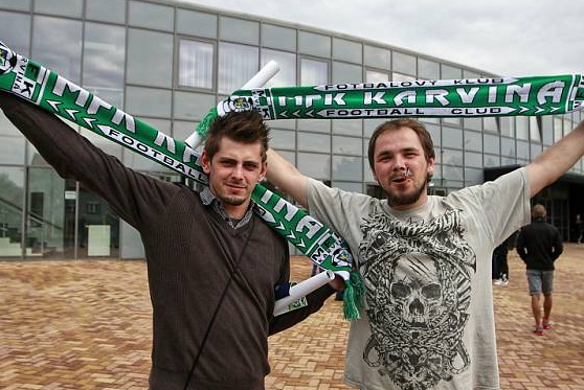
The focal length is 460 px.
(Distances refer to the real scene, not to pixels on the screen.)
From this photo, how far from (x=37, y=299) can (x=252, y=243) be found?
891cm

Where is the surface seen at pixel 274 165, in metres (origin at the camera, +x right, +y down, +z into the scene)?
(-0.08, -0.14, 2.21)

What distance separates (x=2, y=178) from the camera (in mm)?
15027

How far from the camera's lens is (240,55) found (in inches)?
670

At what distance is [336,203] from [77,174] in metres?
1.08

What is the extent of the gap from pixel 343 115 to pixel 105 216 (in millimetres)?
15169

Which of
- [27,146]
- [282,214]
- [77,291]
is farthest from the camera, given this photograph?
[27,146]

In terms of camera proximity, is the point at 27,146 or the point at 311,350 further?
the point at 27,146

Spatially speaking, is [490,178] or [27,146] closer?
[27,146]

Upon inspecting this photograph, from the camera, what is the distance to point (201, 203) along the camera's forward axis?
1.92 metres

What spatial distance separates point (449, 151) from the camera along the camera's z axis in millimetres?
20720

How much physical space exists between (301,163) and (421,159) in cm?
1563

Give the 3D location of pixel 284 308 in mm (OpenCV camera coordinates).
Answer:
(-33, 507, 2051)

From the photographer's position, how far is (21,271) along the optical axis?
1302 centimetres

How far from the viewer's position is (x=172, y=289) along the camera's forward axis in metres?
1.77

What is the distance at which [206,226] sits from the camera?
6.08ft

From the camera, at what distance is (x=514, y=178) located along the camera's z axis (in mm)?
2004

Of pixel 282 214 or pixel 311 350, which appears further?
pixel 311 350

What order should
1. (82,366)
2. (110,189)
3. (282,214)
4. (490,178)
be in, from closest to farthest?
(110,189) < (282,214) < (82,366) < (490,178)

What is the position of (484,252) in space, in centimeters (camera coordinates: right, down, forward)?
(81, 24, 192)

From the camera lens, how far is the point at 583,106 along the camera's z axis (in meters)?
2.09

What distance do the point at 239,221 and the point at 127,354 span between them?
469 cm

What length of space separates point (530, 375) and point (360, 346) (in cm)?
432
